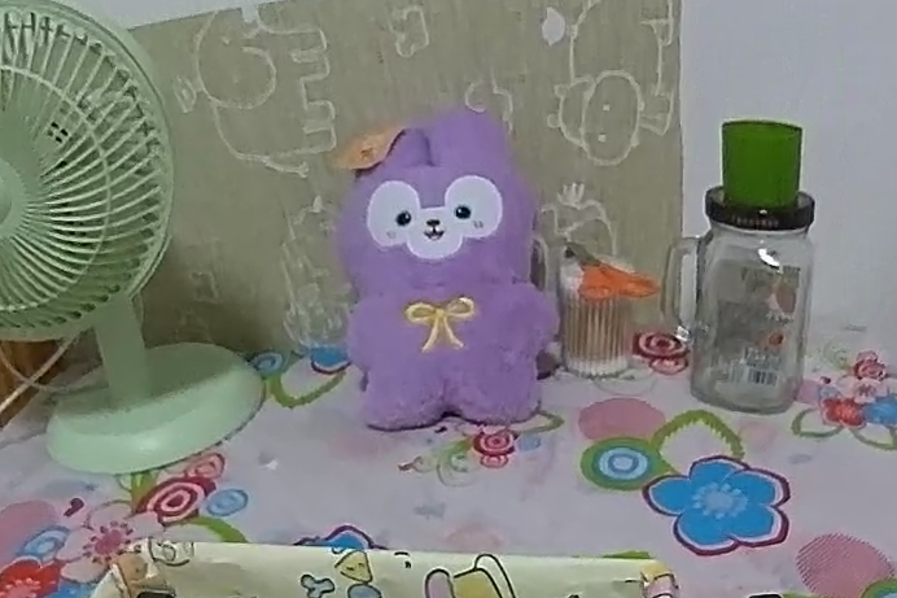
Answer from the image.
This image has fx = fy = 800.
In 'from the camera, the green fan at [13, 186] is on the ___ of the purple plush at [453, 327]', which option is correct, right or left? Left.
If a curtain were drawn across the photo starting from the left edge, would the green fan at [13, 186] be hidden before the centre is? Yes.
